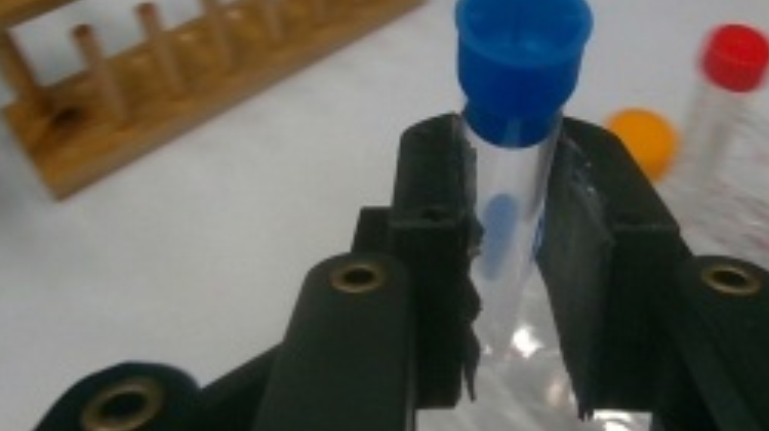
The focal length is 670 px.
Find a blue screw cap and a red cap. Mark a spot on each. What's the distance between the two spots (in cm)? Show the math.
Blue screw cap: pixel (524, 20), depth ≈ 7.1 cm
Red cap: pixel (736, 53), depth ≈ 19.9 cm
Offset across the image ≈ 8.1 cm
Depth offset = 19.9 − 7.1 = 12.8 cm
Total distance = √(offset across the image² + depth offset²) = √(8.1² + 12.8²) = 15.1 cm
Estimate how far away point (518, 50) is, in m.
0.070
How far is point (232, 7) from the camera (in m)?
0.402
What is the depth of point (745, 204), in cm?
23.4
